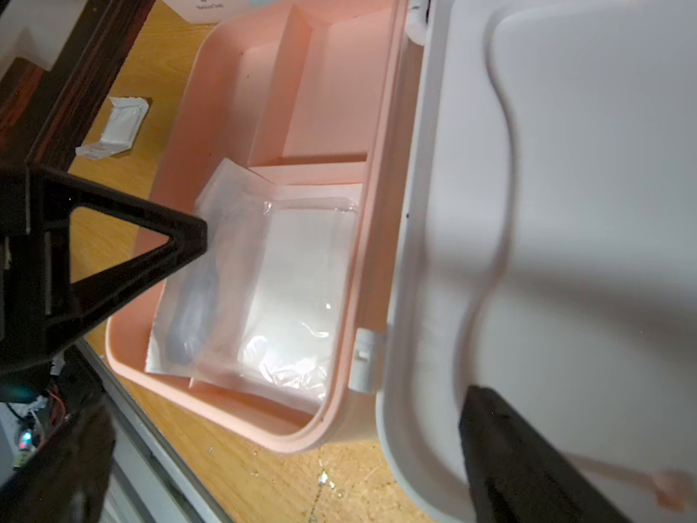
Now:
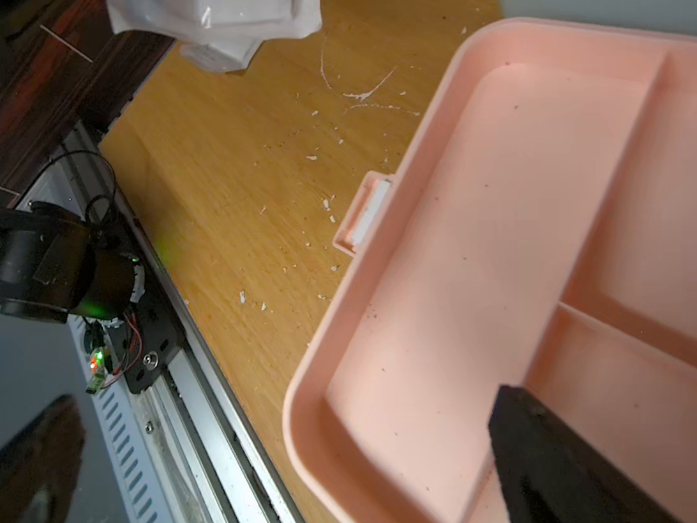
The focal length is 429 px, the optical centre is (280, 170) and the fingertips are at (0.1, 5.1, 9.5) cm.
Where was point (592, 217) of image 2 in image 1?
[265, 114]
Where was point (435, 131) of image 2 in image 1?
[196, 112]
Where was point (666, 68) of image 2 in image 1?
[296, 14]
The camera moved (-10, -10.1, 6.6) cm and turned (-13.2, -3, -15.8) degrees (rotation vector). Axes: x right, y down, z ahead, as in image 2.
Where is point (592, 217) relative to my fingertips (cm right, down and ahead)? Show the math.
Same point in image 1: (265, 114)
Lens distortion: small
With the camera's turn undone = (265, 114) rotated by (13.2, 3, 15.8) degrees = (318, 11)
Disparity in x = 318 - 592 = -274 px
Pixels from centre = 318 - 280 = 38 px
Depth = (focal length * move right - pixels from centre * move ahead) / disparity = (429 * (-10) - 38 * 6.6) / (-274) = (-4290 - 250.8) / (-274) = -4540.8 / (-274) = 16.6 cm
Right of the camera = (x - centre x) * depth / focal length = (592 - 280) * 16.6 / 429 = 12.1 cm
Down from the camera = (y - centre y) * depth / focal length = (217 - 170) * 16.6 / 429 = 1.8 cm
Offset = (right, down, depth) - fingertips = (12.1, 1.8, 16.6) - (0.1, 5.1, 9.5) = (12.0, -3.3, 7.1) cm
Between the fingers? no
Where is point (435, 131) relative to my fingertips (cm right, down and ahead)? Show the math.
Same point in image 1: (196, 112)
Lens distortion: small
With the camera's turn undone = (196, 112) rotated by (13.2, 3, 15.8) degrees = (248, -11)
Disparity in x = 248 - 435 = -187 px
Pixels from centre = 248 - 280 = -32 px
Depth = (focal length * move right - pixels from centre * move ahead) / disparity = (429 * (-10) - (-32) * 6.6) / (-187) = (-4290 - (-211.2)) / (-187) = -4078.8 / (-187) = 21.8 cm
Right of the camera ~ 7.9 cm
Down from the camera ~ -1.8 cm
Offset = (right, down, depth) - fingertips = (7.9, -1.8, 21.8) - (0.1, 5.1, 9.5) = (7.8, -6.9, 12.3) cm
Between the fingers? no
